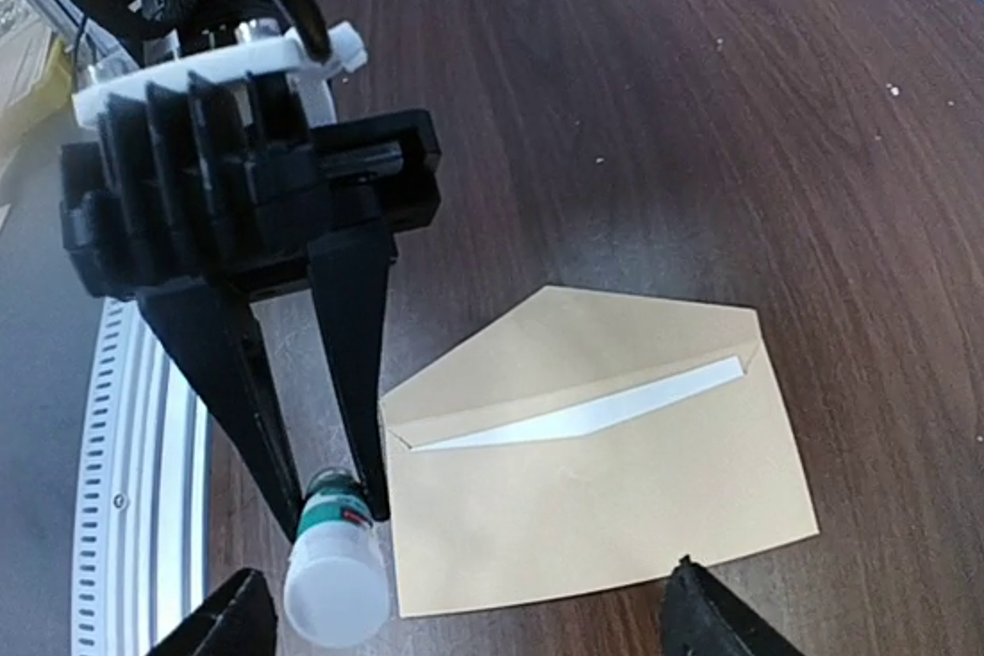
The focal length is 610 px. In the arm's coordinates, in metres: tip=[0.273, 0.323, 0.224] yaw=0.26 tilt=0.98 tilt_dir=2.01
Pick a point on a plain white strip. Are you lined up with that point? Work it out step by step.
Plain white strip: at (611, 410)
Where the gripper would land if lowered vertically: (579, 603)
Offset right in the picture ≈ 0.025 m
Offset up in the picture ≈ 0.100 m
Picture right, in the arm's axes = (cos(yaw), sin(yaw)) = (cos(0.26), sin(0.26)) = (0.966, 0.257)
Picture up, in the arm's axes = (-sin(yaw), cos(yaw)) = (-0.257, 0.966)
Move = offset right · picture right + offset up · picture up = 0.025 · (0.966, 0.257) + 0.100 · (-0.257, 0.966) = (-0.002, 0.103) m
Goal = tip + move = (0.273, 0.323) + (-0.002, 0.103) = (0.271, 0.426) m
Distance to move = √((-0.002)² + 0.103²) = 0.103 m
Lined up (within 0.02 m)? 0.103 ≥ 0.02, so no
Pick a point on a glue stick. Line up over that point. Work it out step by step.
Glue stick: at (336, 588)
Where the gripper would land if lowered vertically: (579, 603)
Offset right in the picture ≈ -0.025 m
Offset up in the picture ≈ 0.003 m
Picture right, in the arm's axes = (cos(yaw), sin(yaw)) = (cos(0.26), sin(0.26)) = (0.966, 0.257)
Picture up, in the arm's axes = (-sin(yaw), cos(yaw)) = (-0.257, 0.966)
Move = offset right · picture right + offset up · picture up = -0.025 · (0.966, 0.257) + 0.003 · (-0.257, 0.966) = (-0.025, -0.004) m
Goal = tip + move = (0.273, 0.323) + (-0.025, -0.004) = (0.248, 0.319) m
Distance to move = √((-0.025)² + (-0.004)²) = 0.025 m
Lined up before moving (within 0.02 m)? 0.025 ≥ 0.02, so no
